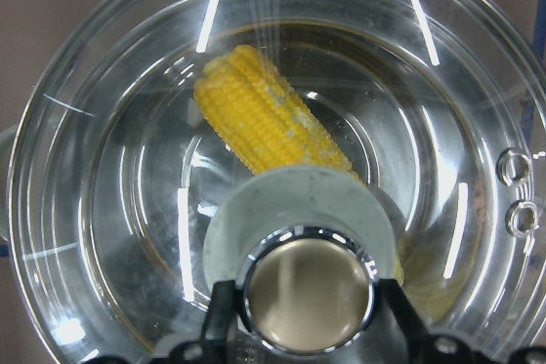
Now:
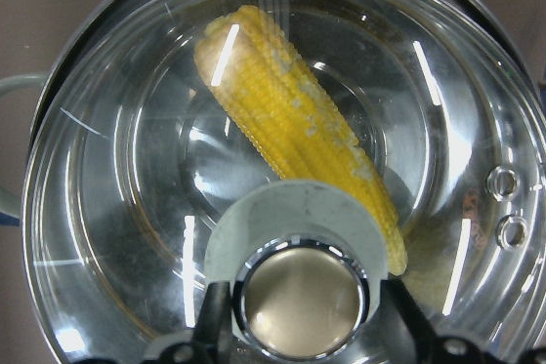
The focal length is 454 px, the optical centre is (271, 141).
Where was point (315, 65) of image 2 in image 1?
[308, 95]
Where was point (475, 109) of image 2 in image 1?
[457, 134]
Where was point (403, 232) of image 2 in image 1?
[398, 248]
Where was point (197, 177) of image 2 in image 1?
[200, 202]
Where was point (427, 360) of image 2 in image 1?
on the gripper
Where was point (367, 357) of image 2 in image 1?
out of view
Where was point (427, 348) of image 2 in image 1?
on the gripper
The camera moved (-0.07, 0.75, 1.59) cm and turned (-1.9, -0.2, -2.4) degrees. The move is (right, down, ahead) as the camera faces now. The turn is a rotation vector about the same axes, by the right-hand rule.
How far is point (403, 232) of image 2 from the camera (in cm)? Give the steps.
In image 1: (398, 248)
Lens distortion: small
With the camera's turn undone = (398, 248) rotated by (1.9, 0.2, 2.4) degrees = (395, 238)
Disparity in x = 395 - 403 = -8 px, too small to triangulate
Depth by eye ≈ 26.4 cm
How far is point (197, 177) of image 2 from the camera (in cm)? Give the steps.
In image 1: (200, 202)
Lens distortion: small
With the camera's turn undone = (200, 202) rotated by (1.9, 0.2, 2.4) degrees = (200, 184)
Disparity in y = 184 - 177 = 7 px, too small to triangulate
Depth by eye ≈ 27.9 cm
